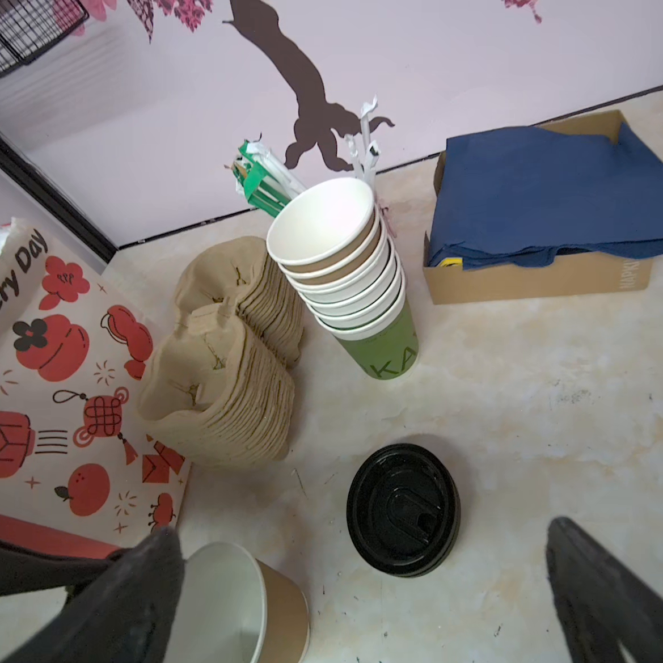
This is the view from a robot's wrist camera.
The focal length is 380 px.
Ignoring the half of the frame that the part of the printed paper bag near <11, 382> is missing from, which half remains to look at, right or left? left
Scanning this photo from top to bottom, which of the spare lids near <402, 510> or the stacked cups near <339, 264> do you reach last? the spare lids
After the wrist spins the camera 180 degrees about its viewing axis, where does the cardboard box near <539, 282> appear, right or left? left
